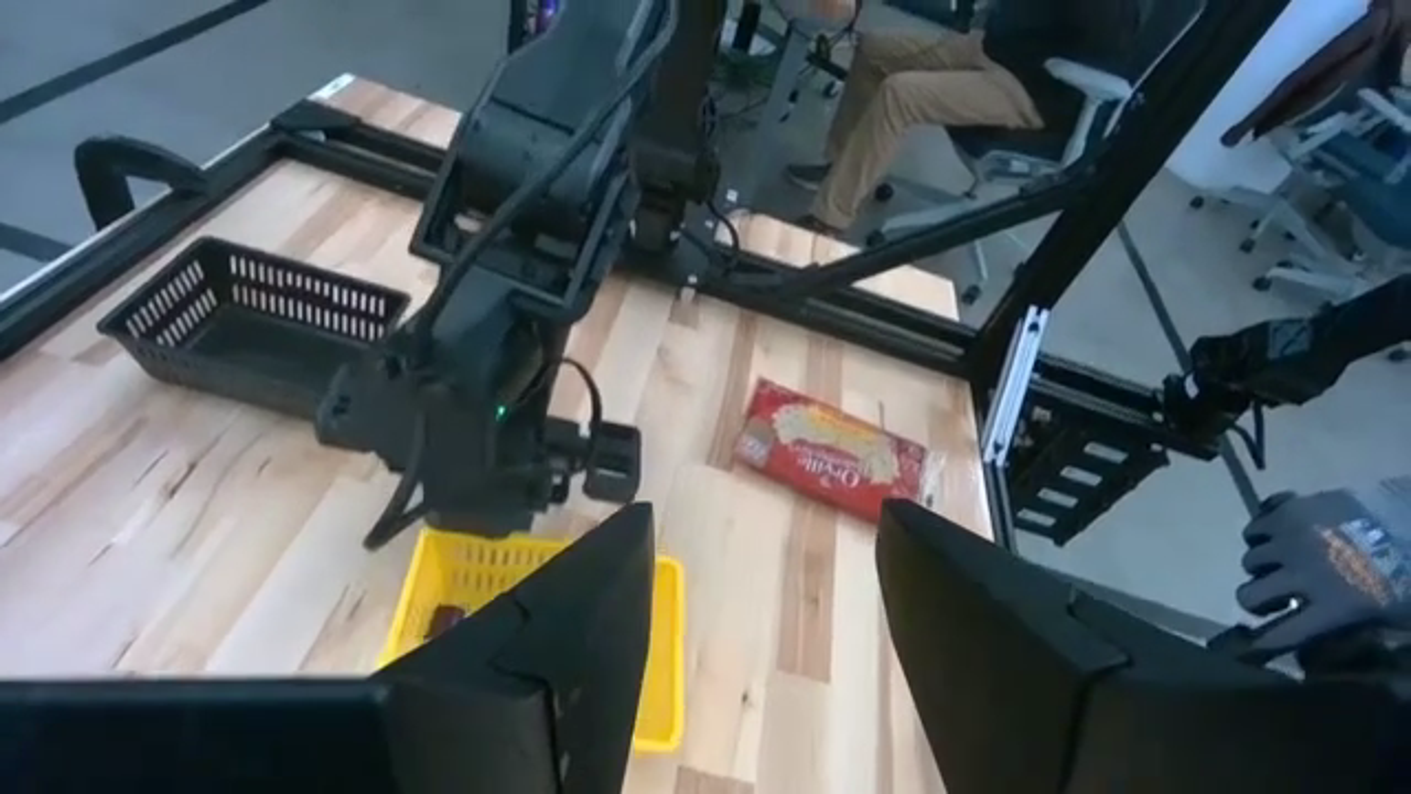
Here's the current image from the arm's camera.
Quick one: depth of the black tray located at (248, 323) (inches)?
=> From where the picture was taken, the black tray located at (248, 323) is about 21.3 inches away.
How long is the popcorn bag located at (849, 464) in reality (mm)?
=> End to end, the popcorn bag located at (849, 464) spans about 180 millimetres.
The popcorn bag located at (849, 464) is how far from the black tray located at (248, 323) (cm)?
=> In the real scene, the black tray located at (248, 323) and the popcorn bag located at (849, 464) are separated by 48.6 centimetres, point to point.
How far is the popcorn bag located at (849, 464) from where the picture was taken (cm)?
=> Seen from the camera, the popcorn bag located at (849, 464) lies at a depth of 59.8 centimetres.
